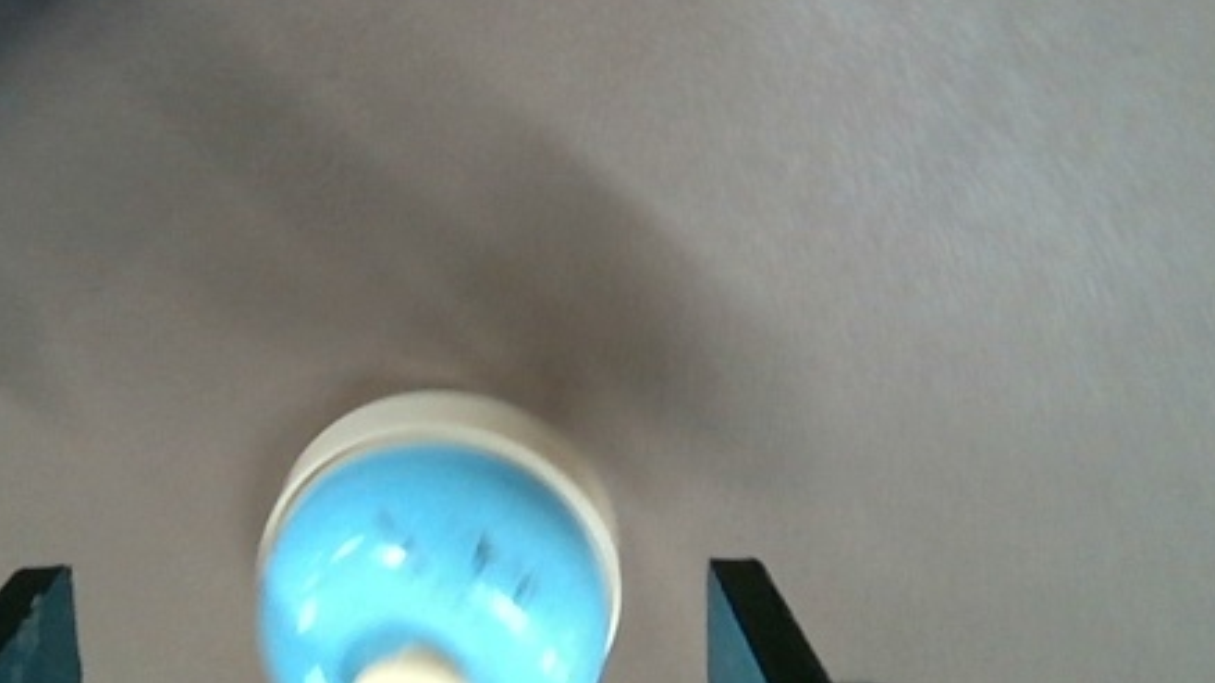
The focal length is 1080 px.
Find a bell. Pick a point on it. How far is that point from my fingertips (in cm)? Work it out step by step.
Where the fingertips would meet: at (390, 581), depth: about 16.4 cm
Bell: at (442, 620), depth: about 16.0 cm
Forward = object depth - fingertip depth = 16.0 - 16.4 = -0.4 cm
Right of the fingertips: about 0.8 cm
Down from the fingertips: about 0.4 cm
Distance = sqrt(forward^2 + right^2 + down^2) = sqrt((-0.4)^2 + 0.8^2 + 0.4^2) = 1.0 cm
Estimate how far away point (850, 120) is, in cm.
17.4
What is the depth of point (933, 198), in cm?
17.5
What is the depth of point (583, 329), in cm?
18.7
